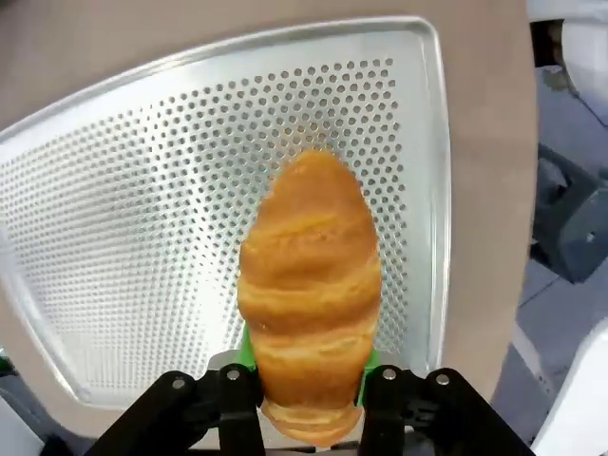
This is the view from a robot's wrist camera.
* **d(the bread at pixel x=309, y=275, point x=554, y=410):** 53.4 cm
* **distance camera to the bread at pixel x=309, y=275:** 9.9 cm
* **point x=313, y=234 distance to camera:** 10.0 cm
